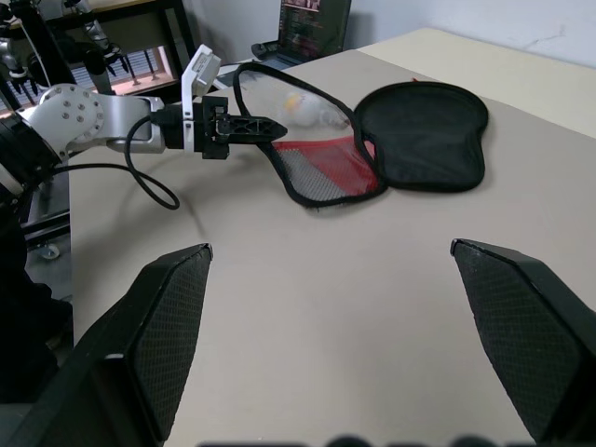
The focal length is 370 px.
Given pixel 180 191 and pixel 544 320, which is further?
pixel 180 191

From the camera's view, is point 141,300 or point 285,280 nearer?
point 141,300

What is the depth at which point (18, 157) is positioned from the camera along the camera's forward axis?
0.336m

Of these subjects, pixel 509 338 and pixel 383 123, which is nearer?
pixel 509 338

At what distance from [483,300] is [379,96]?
0.535 metres

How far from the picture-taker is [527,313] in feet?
0.232

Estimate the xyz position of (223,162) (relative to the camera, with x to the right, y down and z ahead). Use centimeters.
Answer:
(-9.5, -8.2, 48.1)

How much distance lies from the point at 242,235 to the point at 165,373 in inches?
12.09

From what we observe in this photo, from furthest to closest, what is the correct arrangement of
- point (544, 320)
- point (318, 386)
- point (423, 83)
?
point (423, 83)
point (318, 386)
point (544, 320)

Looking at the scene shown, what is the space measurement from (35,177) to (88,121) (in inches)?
2.95

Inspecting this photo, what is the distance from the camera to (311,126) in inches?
20.57

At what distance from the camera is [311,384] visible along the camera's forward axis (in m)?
0.253

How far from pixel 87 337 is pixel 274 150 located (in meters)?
0.402

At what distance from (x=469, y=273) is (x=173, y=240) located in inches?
13.05

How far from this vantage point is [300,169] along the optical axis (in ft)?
1.461

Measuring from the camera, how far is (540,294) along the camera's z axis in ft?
0.223

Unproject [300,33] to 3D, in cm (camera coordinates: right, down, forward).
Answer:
(1.2, -62.4, 118.1)

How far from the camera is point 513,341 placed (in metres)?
0.076

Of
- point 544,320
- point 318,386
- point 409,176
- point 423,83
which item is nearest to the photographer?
point 544,320

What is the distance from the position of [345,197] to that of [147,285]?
332 millimetres

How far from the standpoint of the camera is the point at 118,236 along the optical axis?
1.298ft

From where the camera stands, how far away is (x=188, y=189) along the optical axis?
0.445 metres

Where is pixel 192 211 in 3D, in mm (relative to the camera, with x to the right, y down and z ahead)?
(-118, -15, 412)
